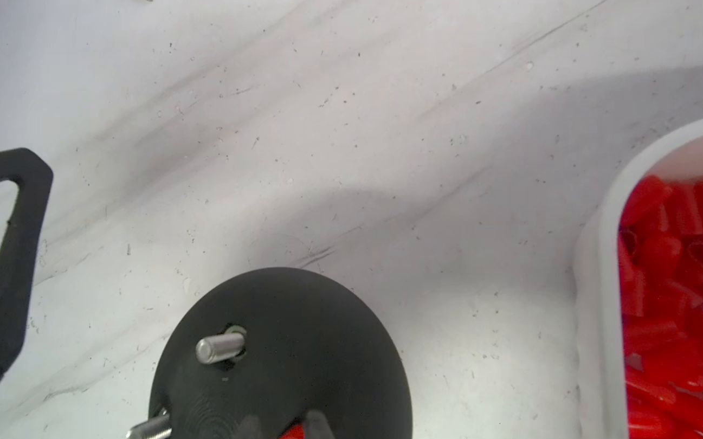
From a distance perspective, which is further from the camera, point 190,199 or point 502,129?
point 190,199

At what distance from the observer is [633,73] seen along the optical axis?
241 millimetres

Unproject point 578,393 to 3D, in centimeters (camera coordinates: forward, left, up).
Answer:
(21.0, -11.1, -8.3)

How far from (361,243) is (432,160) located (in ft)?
0.218

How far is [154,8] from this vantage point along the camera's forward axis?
32.2cm

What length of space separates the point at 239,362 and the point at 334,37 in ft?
0.773

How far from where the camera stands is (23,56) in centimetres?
34.8

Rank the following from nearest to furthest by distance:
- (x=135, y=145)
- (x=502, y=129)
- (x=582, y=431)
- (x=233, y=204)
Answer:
1. (x=582, y=431)
2. (x=502, y=129)
3. (x=233, y=204)
4. (x=135, y=145)

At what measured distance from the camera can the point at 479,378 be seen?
0.218 meters

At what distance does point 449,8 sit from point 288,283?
8.43 inches

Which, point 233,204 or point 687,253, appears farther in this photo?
point 233,204

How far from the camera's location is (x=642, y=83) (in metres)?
0.239

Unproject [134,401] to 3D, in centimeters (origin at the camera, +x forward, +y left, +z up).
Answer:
(24.7, 16.5, -13.0)

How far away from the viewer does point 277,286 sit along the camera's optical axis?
0.506 feet

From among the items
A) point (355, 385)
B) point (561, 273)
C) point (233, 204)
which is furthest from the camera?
point (233, 204)

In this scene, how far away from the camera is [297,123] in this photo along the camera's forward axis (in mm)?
271

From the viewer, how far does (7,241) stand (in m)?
0.110

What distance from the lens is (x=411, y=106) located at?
0.259 metres

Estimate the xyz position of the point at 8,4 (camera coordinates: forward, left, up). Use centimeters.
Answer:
(37.1, 41.3, 24.4)

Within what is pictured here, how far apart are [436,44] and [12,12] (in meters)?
0.484

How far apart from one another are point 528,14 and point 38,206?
29.1 centimetres

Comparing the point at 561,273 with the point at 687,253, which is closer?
the point at 687,253

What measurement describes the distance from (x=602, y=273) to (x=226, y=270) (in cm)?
21.0
